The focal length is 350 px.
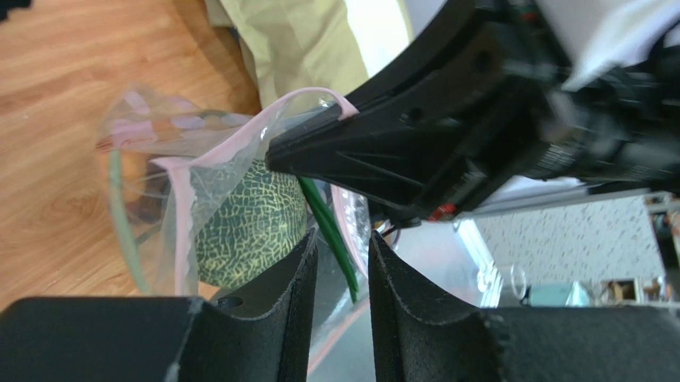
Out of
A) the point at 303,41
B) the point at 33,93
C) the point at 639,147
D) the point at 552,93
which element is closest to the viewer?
the point at 552,93

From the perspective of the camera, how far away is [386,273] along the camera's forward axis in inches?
3.82

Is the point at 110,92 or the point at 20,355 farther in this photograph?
the point at 110,92

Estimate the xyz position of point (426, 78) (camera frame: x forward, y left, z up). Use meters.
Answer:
(0.136, -0.033, 0.046)

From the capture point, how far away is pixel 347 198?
0.201 meters

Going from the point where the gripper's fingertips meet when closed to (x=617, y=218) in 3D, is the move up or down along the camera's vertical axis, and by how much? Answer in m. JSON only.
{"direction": "down", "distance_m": 0.129}

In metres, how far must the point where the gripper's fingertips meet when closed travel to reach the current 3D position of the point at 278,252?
0.092

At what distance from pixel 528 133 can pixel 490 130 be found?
0.015 metres

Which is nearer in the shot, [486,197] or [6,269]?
[486,197]

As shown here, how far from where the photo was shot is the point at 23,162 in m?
0.304

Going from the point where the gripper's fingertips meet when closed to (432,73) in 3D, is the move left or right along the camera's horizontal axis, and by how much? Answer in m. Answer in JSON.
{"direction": "right", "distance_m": 0.035}

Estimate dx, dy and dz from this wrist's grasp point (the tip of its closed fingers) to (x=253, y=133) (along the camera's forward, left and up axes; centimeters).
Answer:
(1.1, 4.2, 4.7)

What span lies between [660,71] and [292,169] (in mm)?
166

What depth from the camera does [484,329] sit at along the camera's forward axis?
0.035 metres

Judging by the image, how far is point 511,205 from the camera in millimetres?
799

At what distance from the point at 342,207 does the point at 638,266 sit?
275.3cm

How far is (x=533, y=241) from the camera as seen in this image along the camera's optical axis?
2438mm

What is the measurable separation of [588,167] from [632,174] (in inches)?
1.05

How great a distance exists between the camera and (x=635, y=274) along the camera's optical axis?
2.200 meters

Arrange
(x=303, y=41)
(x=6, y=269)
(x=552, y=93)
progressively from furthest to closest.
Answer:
1. (x=303, y=41)
2. (x=6, y=269)
3. (x=552, y=93)

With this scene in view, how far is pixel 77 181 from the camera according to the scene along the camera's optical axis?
329mm

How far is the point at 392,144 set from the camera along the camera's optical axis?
15.6 centimetres

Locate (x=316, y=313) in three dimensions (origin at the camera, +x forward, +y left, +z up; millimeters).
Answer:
(493, 40, -171)

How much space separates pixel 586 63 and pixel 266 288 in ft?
0.403

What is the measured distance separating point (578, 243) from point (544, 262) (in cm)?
28.2

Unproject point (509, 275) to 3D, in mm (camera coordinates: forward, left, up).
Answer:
(887, -427, -209)

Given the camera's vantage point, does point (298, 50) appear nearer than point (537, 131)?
No
